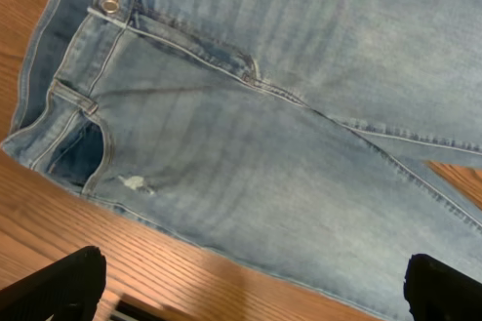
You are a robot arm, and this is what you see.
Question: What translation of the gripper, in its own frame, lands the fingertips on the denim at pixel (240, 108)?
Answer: left 0.8 in / down 1.6 in / forward 10.8 in

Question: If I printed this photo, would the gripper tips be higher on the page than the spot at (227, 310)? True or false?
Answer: true

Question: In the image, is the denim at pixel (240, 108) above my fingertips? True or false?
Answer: true

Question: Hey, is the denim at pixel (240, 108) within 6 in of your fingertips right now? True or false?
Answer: false

